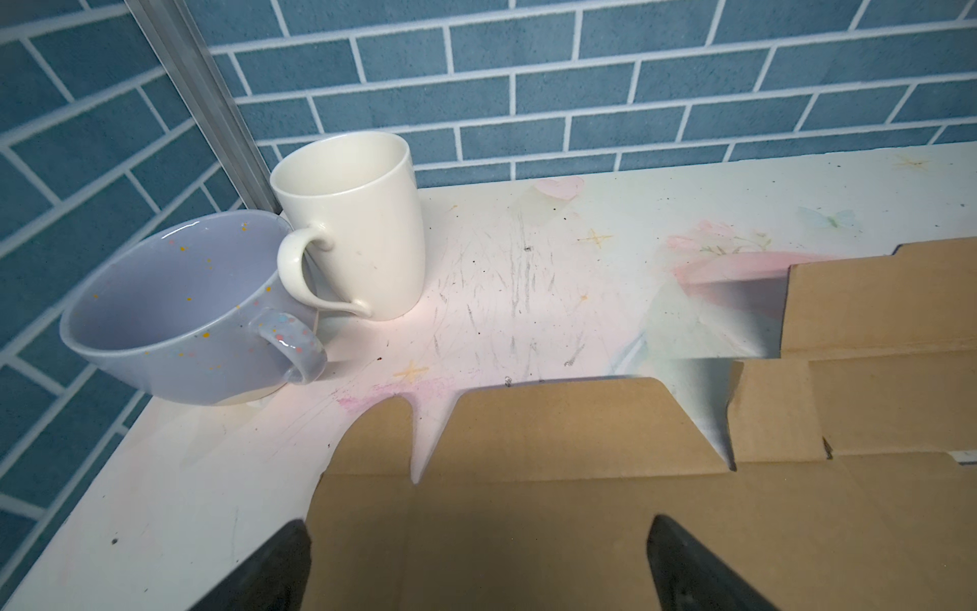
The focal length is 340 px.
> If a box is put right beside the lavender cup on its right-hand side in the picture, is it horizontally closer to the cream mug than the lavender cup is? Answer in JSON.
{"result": "yes"}
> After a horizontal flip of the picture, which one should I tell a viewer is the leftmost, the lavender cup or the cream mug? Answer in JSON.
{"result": "the cream mug"}
